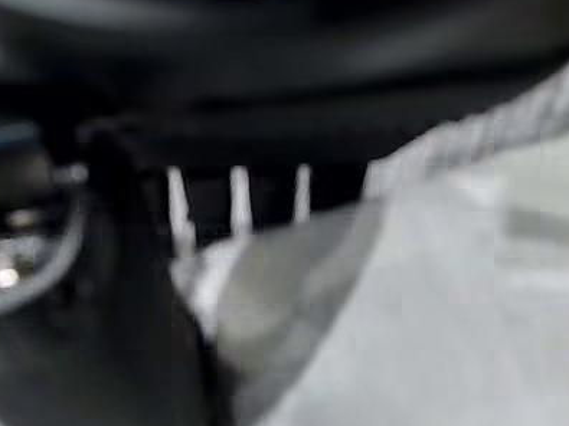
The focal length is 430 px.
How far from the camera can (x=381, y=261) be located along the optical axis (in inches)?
4.24

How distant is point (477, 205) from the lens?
11.9 centimetres

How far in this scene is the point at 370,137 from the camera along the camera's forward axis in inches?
2.92

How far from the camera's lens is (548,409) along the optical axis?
8.7 centimetres

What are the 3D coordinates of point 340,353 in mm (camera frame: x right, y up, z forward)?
(12, -31, 95)

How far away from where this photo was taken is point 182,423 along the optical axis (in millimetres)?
78

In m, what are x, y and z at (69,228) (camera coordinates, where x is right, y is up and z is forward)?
(-0.027, -0.002, 0.053)

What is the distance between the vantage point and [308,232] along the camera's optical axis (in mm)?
111

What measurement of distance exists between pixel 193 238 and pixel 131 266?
58 mm

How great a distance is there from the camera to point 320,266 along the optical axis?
0.347 ft

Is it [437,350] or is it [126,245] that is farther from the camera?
[437,350]

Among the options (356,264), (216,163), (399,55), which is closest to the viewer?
(399,55)

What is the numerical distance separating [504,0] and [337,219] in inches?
2.67

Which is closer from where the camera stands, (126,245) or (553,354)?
(126,245)

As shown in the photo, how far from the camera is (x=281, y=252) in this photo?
4.23 inches

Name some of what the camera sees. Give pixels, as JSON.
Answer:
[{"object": "grey cushion", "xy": [450, 364]}]

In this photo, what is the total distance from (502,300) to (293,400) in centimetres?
5.4
